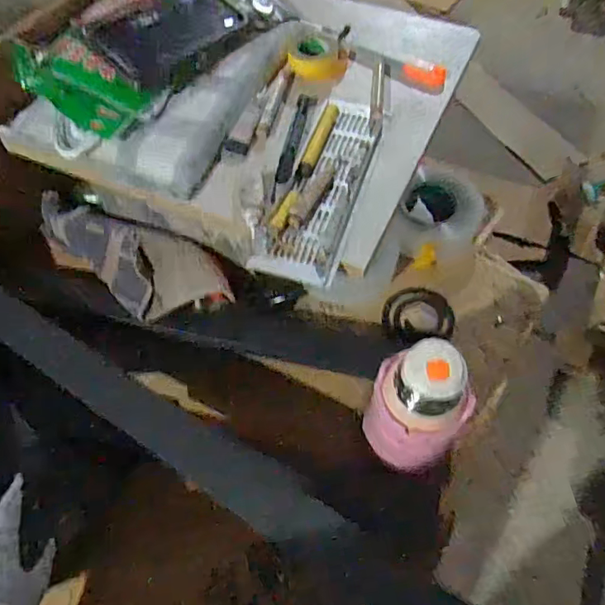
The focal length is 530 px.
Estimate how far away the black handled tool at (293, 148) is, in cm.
56.1
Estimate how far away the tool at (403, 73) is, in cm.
63.3
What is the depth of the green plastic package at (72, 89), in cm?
55.1
